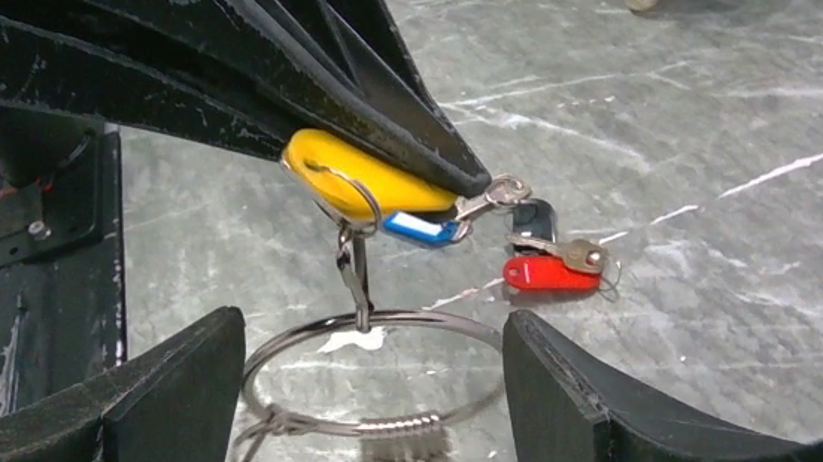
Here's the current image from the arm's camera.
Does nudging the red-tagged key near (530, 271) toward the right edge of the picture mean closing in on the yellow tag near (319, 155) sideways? No.
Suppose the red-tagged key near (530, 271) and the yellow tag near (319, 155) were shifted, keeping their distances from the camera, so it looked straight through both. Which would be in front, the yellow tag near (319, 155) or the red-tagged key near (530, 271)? The yellow tag.
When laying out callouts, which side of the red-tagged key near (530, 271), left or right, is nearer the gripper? Left.
